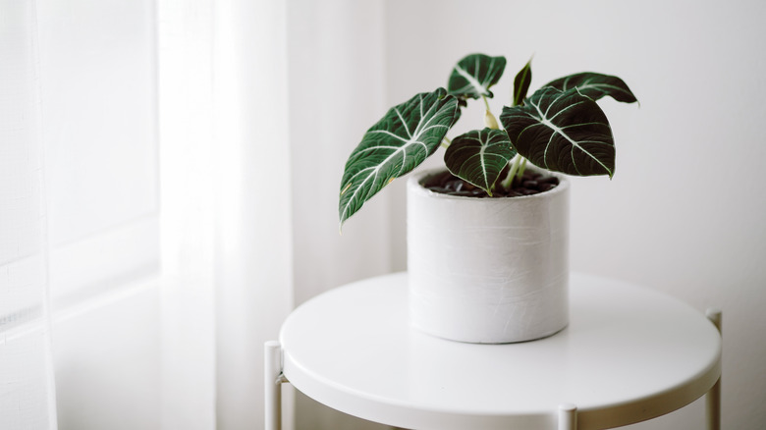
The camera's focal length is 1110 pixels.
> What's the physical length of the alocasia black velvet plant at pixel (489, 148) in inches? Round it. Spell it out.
Ten inches
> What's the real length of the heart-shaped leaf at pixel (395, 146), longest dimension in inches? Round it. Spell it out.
Five inches
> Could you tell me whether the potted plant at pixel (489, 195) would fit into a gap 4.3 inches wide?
Nope
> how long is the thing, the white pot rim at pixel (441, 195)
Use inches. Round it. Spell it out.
Six inches
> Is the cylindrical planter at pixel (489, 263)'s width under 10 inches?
Yep
